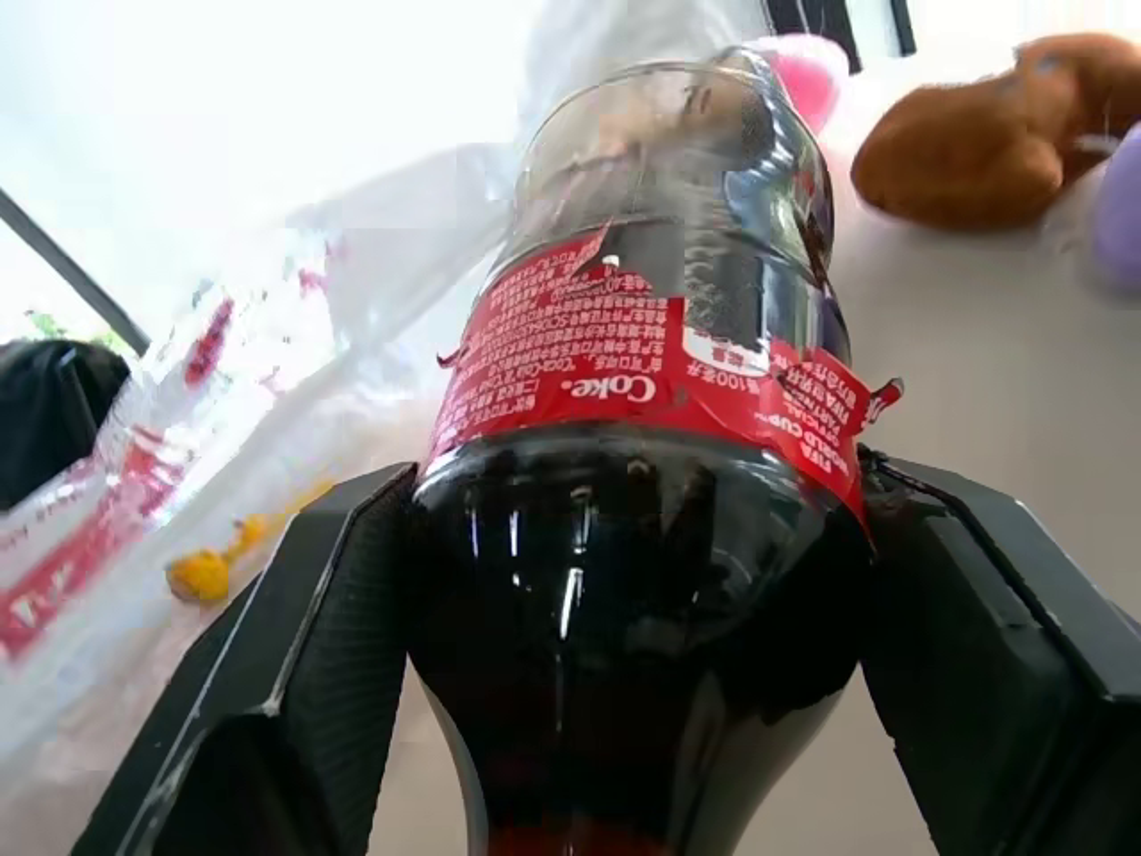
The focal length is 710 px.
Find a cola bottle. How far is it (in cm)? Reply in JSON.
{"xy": [635, 525], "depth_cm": 6.7}
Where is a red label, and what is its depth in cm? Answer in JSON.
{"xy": [567, 343], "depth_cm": 8.0}
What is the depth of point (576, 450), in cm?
7.0
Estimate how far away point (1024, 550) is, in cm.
6.6
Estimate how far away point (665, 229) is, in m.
0.089
